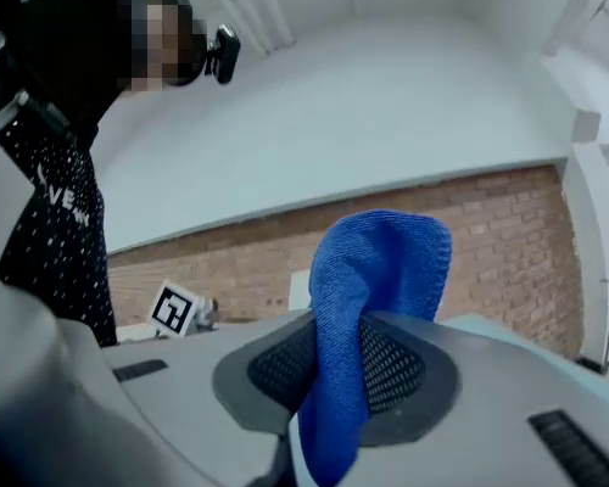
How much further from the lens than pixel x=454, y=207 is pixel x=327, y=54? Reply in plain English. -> The offset in depth of pixel x=327, y=54 relative to pixel x=454, y=207 is 7.3in.
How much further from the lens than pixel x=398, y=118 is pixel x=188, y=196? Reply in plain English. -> The offset in depth of pixel x=188, y=196 relative to pixel x=398, y=118 is 16.8in.
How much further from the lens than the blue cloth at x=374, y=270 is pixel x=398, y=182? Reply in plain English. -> The offset in depth of pixel x=398, y=182 relative to the blue cloth at x=374, y=270 is 24.9in.
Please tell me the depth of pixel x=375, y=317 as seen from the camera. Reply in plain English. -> The distance between the lens and pixel x=375, y=317 is 3.6in.
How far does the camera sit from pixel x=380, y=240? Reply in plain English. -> Pixel x=380, y=240 is at a depth of 3.8in.
